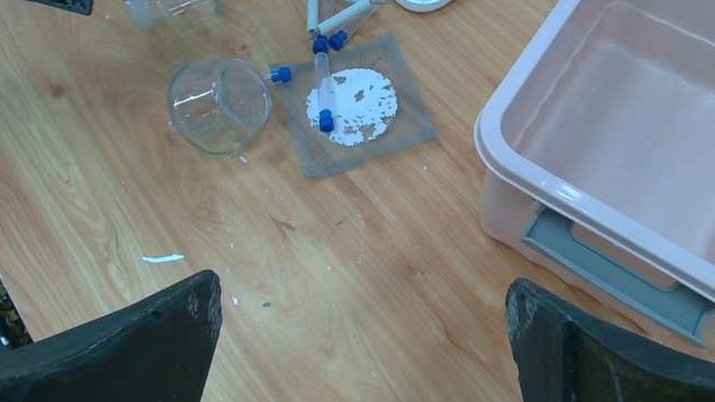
In the frame, is the pink bin at pixel 665,127 to the right or to the left of the tiny blue-capped tube at pixel 322,68?
Right.
Is the blue cap at pixel 325,124 within 0.51m of the gripper's fingertips in a straight line? (yes/no)
Yes.
Does pushing the gripper 0.2m ahead make its fingertips overshoot the tiny blue-capped tube at pixel 322,68? (yes/no)
No.
